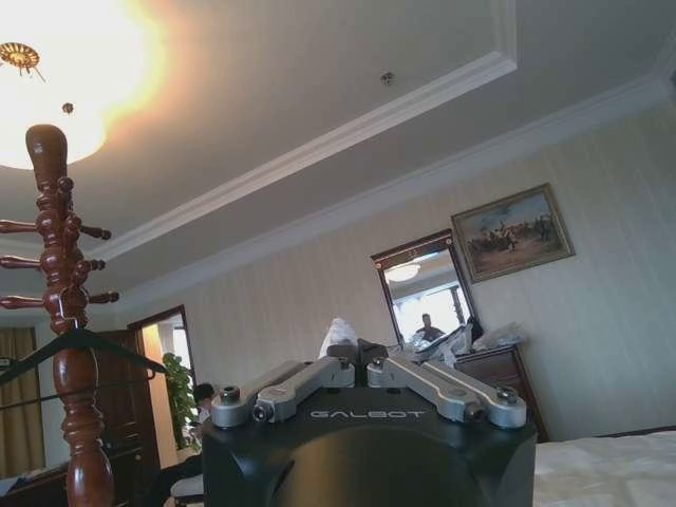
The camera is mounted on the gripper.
**Question:** Please identify which of the red-brown coat stand and the spot at (490, 209) is nearest the camera.
**Answer:** Should be the red-brown coat stand.

